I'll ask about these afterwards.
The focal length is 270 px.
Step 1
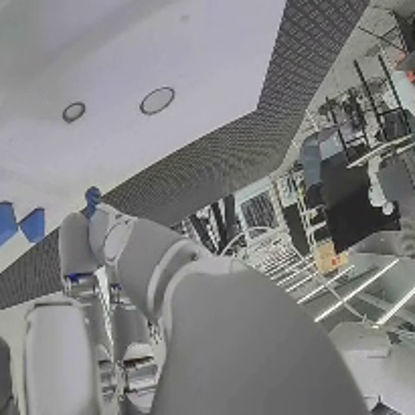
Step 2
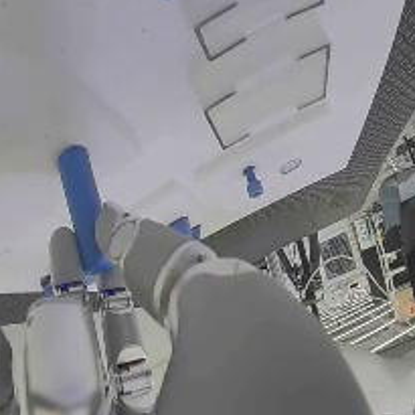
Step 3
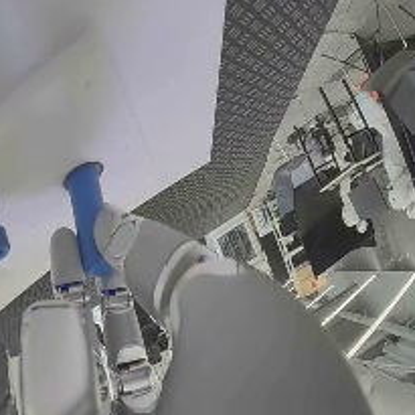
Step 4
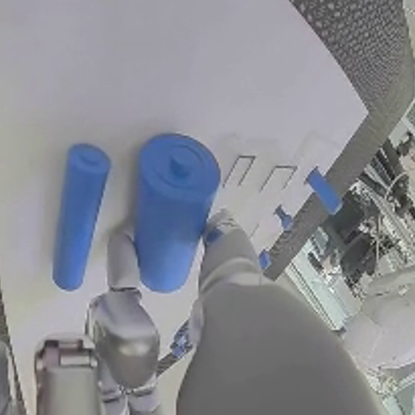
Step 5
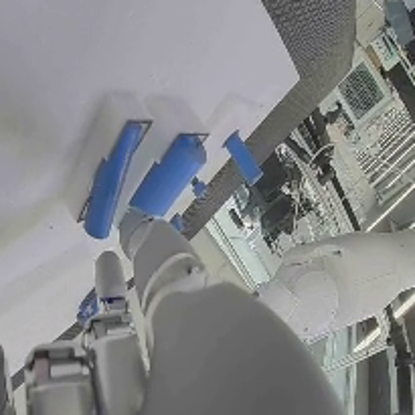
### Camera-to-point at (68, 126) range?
99 mm

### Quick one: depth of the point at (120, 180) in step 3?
170 mm

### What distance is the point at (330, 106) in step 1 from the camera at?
2210 mm

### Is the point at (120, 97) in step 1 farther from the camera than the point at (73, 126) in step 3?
yes

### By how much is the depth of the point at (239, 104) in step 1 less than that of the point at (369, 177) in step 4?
557 mm

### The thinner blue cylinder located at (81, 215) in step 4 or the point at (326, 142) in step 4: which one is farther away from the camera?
the point at (326, 142) in step 4

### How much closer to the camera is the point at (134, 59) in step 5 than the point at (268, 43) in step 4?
23 mm

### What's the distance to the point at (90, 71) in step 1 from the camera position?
115 mm

